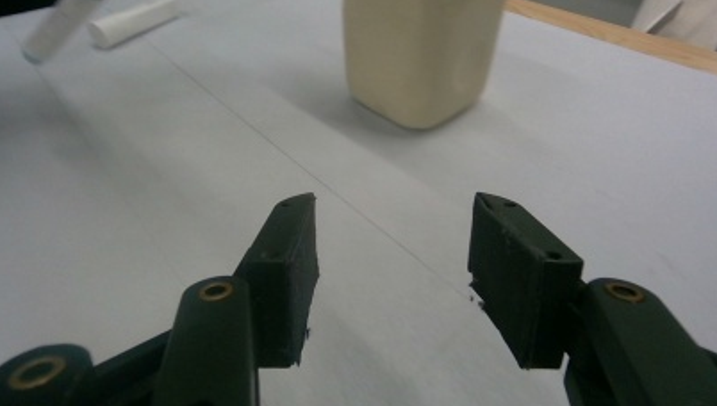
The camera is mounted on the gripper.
> What's the depth to the cup at (420, 50)? No need to be exact.
Roughly 21 cm from the viewpoint.
> What's the depth to the point at (286, 225)? No need to be exact.
Roughly 8 cm from the viewpoint.
> What's the depth to the point at (418, 221)? No need to be exact.
Roughly 21 cm from the viewpoint.
> What's the depth to the point at (623, 287)? No need to be exact.
Roughly 7 cm from the viewpoint.
> What's the depth to the point at (40, 52)? No need to be exact.
Roughly 22 cm from the viewpoint.
> What's the depth to the point at (541, 246)? No need to be exact.
Roughly 7 cm from the viewpoint.
